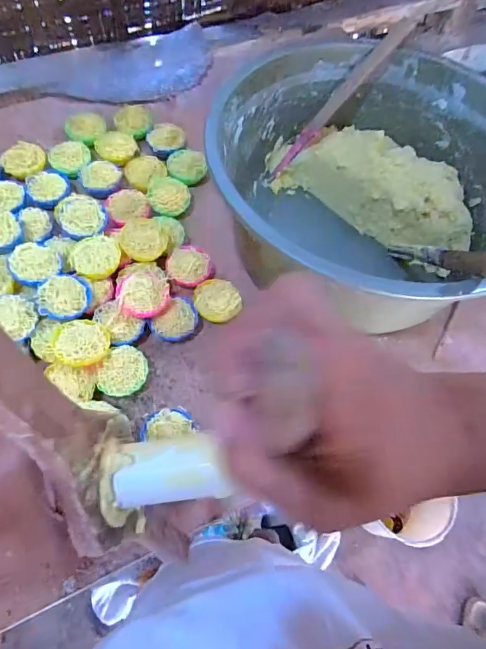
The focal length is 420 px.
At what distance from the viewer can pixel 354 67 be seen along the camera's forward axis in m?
0.592

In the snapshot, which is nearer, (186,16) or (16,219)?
(16,219)

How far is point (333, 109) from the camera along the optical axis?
620mm

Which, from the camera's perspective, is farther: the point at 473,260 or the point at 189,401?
the point at 189,401

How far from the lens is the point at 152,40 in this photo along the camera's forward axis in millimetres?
818

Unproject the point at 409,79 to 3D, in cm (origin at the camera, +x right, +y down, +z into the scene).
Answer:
(22.9, -33.9, 59.0)

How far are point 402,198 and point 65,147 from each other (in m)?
0.494

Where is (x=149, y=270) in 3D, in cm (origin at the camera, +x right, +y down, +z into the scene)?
(-12.2, -7.1, 54.6)

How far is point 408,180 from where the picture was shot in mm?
580

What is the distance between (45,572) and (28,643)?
3.091 feet

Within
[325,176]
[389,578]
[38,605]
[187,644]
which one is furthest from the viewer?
[389,578]

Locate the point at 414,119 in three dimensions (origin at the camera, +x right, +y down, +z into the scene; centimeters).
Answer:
(24.9, -30.0, 62.4)

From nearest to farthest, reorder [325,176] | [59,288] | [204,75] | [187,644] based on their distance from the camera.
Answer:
[187,644] → [59,288] → [325,176] → [204,75]

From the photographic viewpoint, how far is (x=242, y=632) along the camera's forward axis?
0.888 feet

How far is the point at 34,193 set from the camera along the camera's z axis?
58.9 cm

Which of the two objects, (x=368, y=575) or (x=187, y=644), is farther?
(x=368, y=575)

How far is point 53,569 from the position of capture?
399mm

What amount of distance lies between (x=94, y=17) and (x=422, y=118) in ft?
2.039

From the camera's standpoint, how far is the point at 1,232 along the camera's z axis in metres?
0.518

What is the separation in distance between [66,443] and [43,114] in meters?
0.661

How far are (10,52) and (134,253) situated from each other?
552 millimetres

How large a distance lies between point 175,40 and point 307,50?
1.284ft

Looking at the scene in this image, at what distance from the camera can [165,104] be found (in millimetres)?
731
